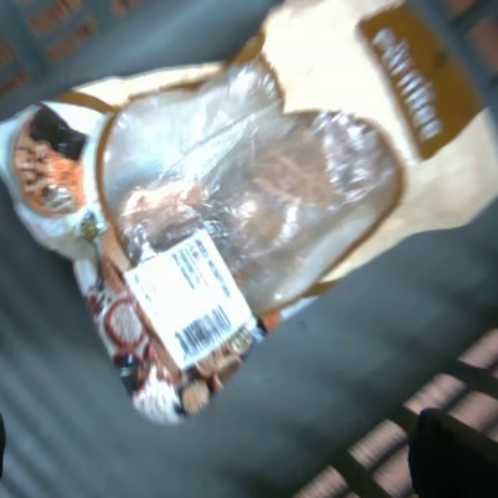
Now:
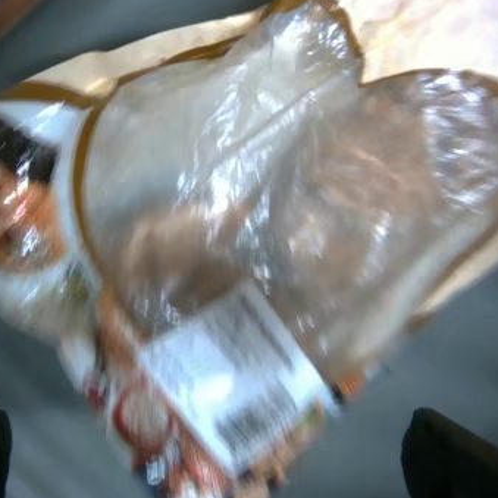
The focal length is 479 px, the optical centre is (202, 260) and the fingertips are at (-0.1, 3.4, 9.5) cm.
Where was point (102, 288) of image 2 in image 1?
[106, 230]
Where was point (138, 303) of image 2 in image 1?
[129, 240]
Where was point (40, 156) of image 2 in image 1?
[74, 141]
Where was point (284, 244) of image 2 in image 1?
[228, 209]
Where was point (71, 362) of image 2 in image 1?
[80, 277]
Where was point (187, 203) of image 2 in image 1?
[167, 178]
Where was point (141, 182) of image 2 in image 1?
[139, 163]
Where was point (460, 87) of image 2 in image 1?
[347, 123]
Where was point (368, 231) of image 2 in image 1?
[285, 209]
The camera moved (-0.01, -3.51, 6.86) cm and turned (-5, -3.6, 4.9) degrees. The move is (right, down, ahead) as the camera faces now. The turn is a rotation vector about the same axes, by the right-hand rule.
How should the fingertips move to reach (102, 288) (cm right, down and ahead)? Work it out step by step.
Same point in image 1: (106, 230)
Lens distortion: small
Corrected for the turn = (106, 230) rotated by (5, 3.6, -4.9) degrees = (132, 195)
Disparity in y = 195 − 288 = -93 px
Pixels from centre = 195 − 260 = -65 px
Depth = (focal length × move down − pixels from centre × move ahead) / disparity = (479 × (-3.51) − (-65) × 6.86) / (-93) = (-1681.29 − (-445.9)) / (-93) = -1235.39 / (-93) = 13.3 cm
Right of the camera = (x − centre x) × depth / focal length = (102 − 202) × 13.3 / 479 = -2.8 cm
Down from the camera = (y − centre y) × depth / focal length = (288 − 260) × 13.3 / 479 = 0.8 cm
From the fingertips = (right, down, depth) − fingertips = (-2.8, 0.8, 13.3) − (-0.1, 3.4, 9.5) = (-2.7, -2.6, 3.8) cm
Between the fingers? no
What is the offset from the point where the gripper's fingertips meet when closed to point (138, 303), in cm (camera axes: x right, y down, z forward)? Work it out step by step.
Same point in image 1: (129, 240)
Lens distortion: small
Corrected for the turn = (129, 240) rotated by (5, 3.6, -4.9) degrees = (156, 203)
Disparity in y = 203 − 303 = -100 px
Pixels from centre = 203 − 260 = -57 px
Depth = (focal length × move down − pixels from centre × move ahead) / disparity = (479 × (-3.51) − (-57) × 6.86) / (-100) = (-1681.29 − (-391.02)) / (-100) = -1290.27 / (-100) = 12.9 cm
Right of the camera = (x − centre x) × depth / focal length = (138 − 202) × 12.9 / 479 = -1.7 cm
Down from the camera = (y − centre y) × depth / focal length = (303 − 260) × 12.9 / 479 = 1.2 cm
From the fingertips = (right, down, depth) − fingertips = (-1.7, 1.2, 12.9) − (-0.1, 3.4, 9.5) = (-1.6, -2.2, 3.4) cm
Between the fingers? no
